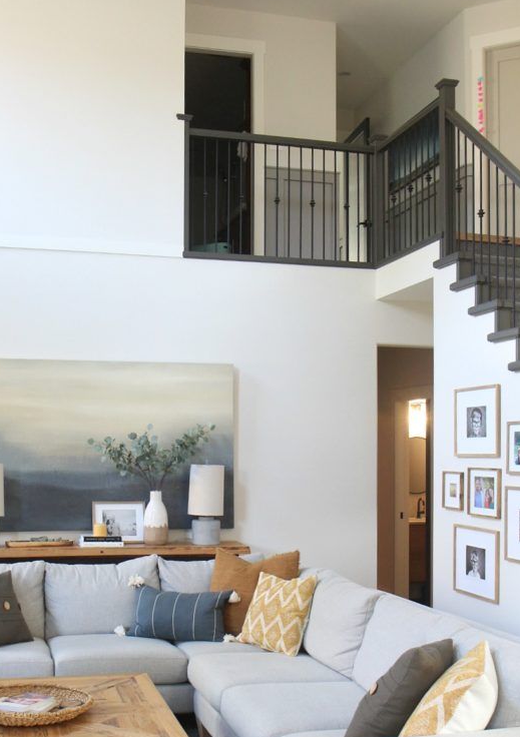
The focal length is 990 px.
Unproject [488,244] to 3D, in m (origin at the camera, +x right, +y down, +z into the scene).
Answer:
(1.50, -0.81, 6.52)

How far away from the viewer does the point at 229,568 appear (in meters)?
5.81

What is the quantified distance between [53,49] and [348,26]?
11.5 ft

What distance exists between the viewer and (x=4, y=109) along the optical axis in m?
7.13

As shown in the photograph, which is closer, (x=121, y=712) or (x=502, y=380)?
(x=121, y=712)

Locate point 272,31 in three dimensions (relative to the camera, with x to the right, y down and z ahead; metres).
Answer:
(0.11, -3.19, 9.38)

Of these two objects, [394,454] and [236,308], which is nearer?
[236,308]

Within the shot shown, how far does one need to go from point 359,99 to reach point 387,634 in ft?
27.4

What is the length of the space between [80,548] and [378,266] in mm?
3175

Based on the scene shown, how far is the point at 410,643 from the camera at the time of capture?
4.18m

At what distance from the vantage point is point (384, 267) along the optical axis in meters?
7.66

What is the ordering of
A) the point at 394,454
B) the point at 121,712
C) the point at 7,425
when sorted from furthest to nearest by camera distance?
the point at 394,454, the point at 7,425, the point at 121,712

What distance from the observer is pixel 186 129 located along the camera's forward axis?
7.53 metres

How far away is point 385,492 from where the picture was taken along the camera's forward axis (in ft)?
32.2

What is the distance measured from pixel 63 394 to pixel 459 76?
16.1 feet

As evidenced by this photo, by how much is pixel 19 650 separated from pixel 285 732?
190 cm

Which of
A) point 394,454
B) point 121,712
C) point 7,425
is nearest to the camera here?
point 121,712

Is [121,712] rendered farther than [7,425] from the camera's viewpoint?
No

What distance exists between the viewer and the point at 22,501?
6745 mm

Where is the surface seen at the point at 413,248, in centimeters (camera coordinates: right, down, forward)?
(109, -85, 708)

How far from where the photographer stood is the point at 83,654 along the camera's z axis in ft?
16.8

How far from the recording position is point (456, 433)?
6149mm

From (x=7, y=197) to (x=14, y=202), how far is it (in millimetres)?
60
